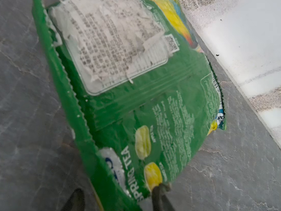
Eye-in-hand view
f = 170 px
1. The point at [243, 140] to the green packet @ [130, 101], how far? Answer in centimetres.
I'd say 19 cm.
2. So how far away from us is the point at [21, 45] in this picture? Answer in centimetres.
It's about 9 cm away.
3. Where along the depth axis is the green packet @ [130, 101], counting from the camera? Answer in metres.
Depth: 0.09 m.
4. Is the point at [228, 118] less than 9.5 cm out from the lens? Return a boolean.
False
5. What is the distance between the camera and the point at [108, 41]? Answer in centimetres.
It's about 9 cm away.
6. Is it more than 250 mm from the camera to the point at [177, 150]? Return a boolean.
False
